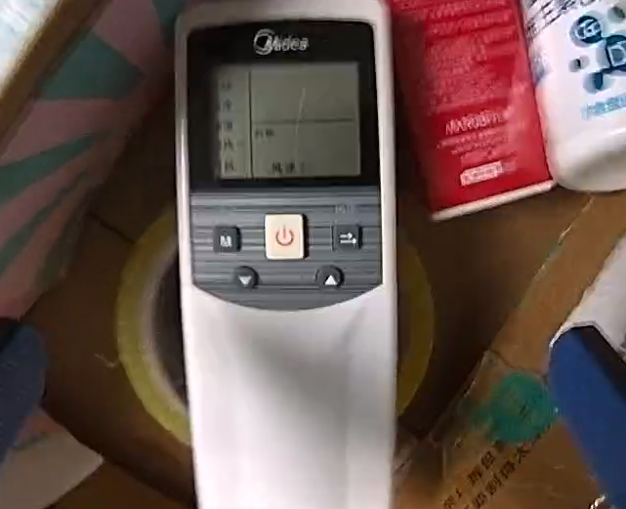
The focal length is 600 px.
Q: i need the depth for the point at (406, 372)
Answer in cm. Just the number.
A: 18.4
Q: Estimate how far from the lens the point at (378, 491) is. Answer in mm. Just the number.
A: 170
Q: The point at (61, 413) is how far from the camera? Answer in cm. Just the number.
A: 22.0
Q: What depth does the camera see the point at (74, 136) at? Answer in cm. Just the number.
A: 14.9
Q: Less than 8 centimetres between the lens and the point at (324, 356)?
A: no
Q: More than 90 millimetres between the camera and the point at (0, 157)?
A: yes
